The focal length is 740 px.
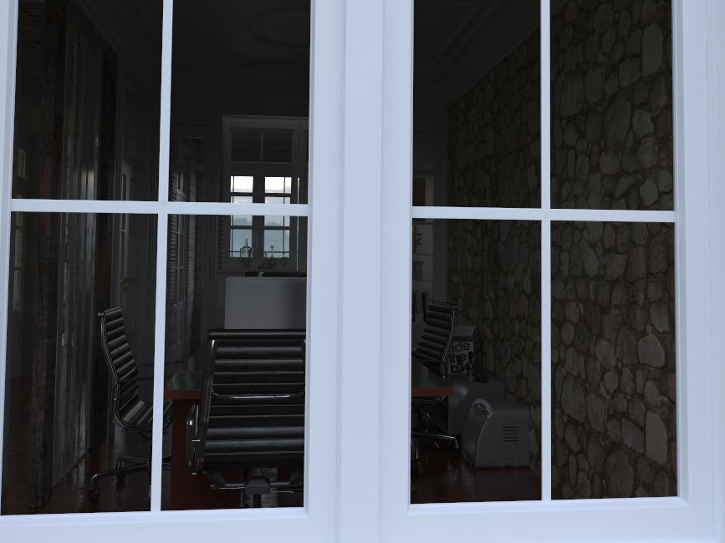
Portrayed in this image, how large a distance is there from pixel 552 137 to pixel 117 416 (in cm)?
290

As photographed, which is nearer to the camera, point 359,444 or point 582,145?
point 359,444

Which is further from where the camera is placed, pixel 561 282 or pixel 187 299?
pixel 187 299

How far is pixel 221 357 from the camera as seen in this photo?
3.05 meters

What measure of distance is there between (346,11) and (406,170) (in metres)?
0.32

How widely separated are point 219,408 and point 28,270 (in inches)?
234

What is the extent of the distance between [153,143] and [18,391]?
277 cm

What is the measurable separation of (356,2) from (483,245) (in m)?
4.60

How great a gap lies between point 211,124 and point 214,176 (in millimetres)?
488

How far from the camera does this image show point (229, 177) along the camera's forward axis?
723 cm

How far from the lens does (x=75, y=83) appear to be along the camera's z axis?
4.48 metres

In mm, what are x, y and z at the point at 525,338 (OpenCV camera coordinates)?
(1062, 435, 4858)

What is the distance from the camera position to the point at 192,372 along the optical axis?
3.83m

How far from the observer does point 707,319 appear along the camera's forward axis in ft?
4.81

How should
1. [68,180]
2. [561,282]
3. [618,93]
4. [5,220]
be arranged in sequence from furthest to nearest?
[68,180]
[561,282]
[618,93]
[5,220]

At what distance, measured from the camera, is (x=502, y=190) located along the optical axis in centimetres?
532

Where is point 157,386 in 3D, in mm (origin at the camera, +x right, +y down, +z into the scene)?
(-375, 209, 1375)

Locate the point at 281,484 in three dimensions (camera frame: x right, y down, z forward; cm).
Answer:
(-36, 93, 333)

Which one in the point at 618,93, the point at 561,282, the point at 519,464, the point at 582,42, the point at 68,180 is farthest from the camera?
the point at 68,180

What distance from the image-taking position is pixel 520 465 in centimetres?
478

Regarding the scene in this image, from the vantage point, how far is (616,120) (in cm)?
350

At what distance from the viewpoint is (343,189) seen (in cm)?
137

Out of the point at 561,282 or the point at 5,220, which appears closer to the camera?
the point at 5,220
